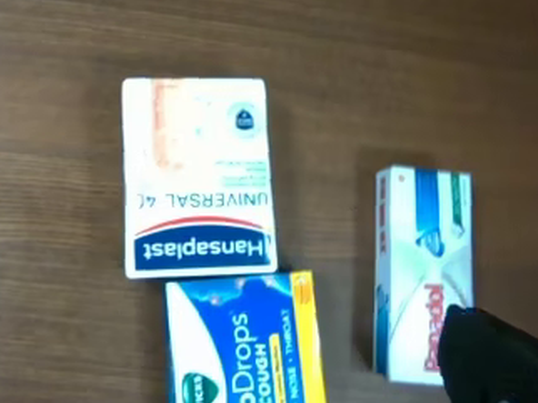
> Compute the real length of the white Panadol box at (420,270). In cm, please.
Roughly 12.1 centimeters at its longest.
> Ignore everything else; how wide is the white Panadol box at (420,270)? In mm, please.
56 millimeters
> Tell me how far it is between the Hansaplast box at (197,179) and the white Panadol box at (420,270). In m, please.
Best guess: 0.139 meters.
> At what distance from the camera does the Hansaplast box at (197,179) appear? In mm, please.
Depth: 291 millimeters.
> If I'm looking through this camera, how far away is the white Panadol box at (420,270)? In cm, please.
It's about 31.0 centimeters away.
